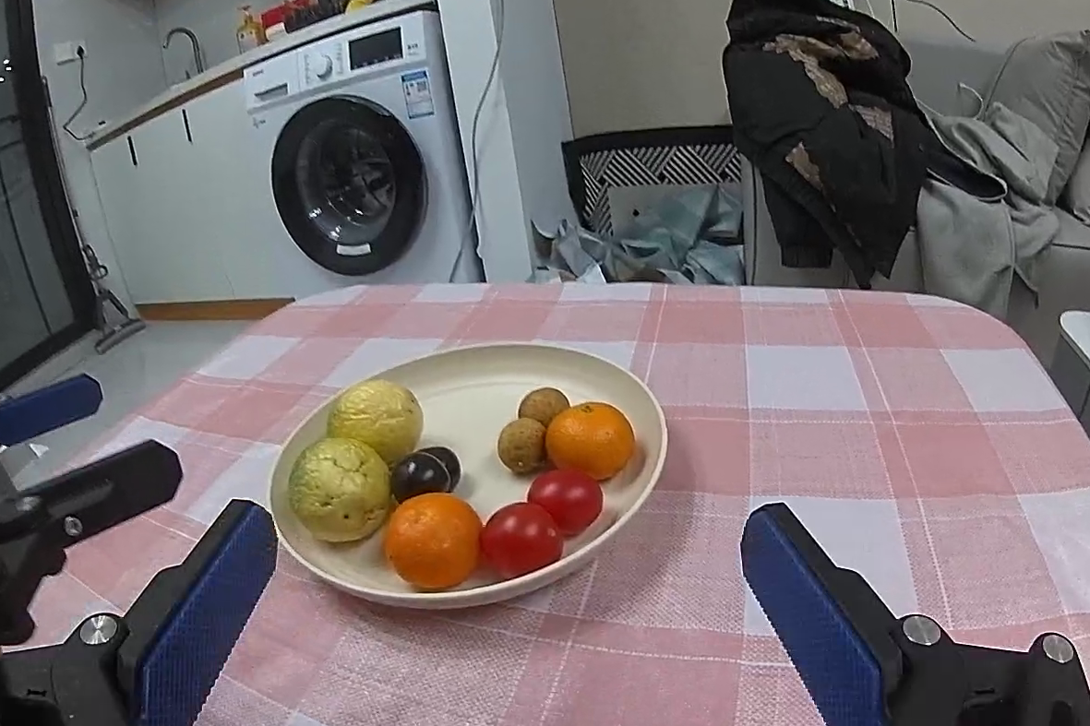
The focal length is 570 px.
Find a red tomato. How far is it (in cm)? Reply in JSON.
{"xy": [521, 541], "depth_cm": 20.3}
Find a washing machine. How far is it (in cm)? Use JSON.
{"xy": [352, 113], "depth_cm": 122.5}
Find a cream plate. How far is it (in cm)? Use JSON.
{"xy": [470, 391], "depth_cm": 34.5}
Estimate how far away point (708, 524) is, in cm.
22.6
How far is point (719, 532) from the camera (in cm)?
22.1
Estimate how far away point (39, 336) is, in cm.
173.0
